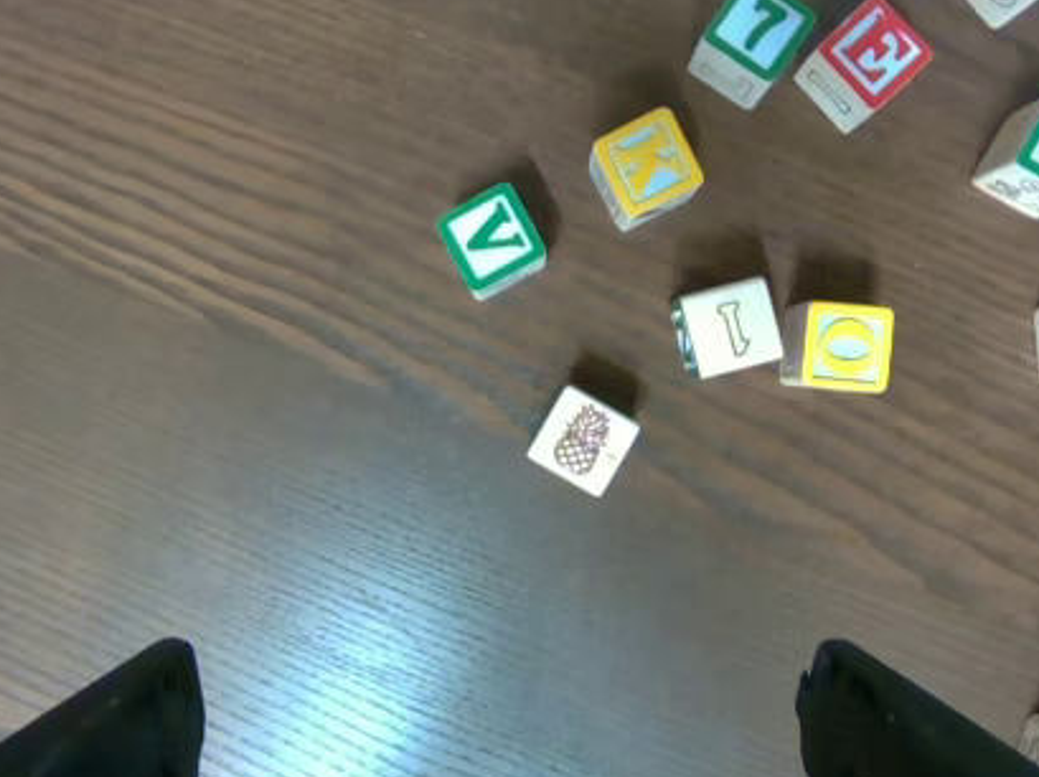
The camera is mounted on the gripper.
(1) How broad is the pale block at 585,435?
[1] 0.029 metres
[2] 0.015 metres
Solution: [1] 0.029 metres
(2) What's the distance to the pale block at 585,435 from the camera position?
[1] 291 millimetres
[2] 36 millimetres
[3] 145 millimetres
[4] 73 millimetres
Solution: [1] 291 millimetres
